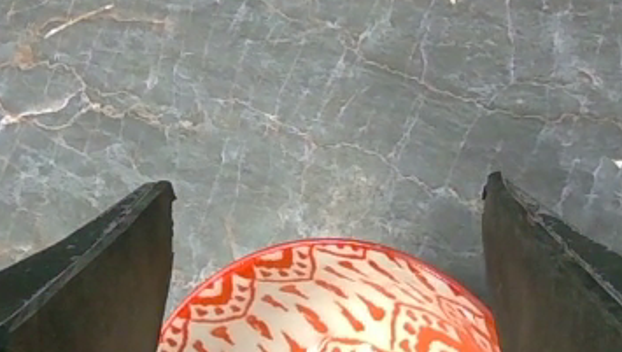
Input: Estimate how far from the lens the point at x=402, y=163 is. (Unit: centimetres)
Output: 25.5 centimetres
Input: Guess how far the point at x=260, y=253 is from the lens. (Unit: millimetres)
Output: 204 millimetres
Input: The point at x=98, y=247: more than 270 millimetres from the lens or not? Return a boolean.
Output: False
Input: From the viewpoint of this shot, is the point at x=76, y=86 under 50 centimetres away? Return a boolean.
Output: True
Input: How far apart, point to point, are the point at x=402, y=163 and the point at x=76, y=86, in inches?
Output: 5.5 inches
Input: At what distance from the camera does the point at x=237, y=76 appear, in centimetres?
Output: 28.3 centimetres
